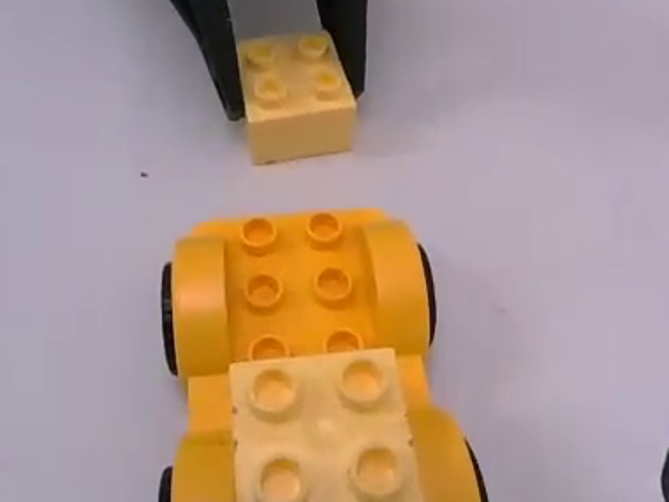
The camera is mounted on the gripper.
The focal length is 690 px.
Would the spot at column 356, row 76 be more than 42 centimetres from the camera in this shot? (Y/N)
N

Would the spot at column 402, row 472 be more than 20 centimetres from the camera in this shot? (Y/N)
N

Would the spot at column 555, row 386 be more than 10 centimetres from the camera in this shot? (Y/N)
Y

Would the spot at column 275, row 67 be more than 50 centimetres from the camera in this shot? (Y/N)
N

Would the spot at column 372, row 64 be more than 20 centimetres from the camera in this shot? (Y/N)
Y

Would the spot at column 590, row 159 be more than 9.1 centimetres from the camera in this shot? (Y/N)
Y

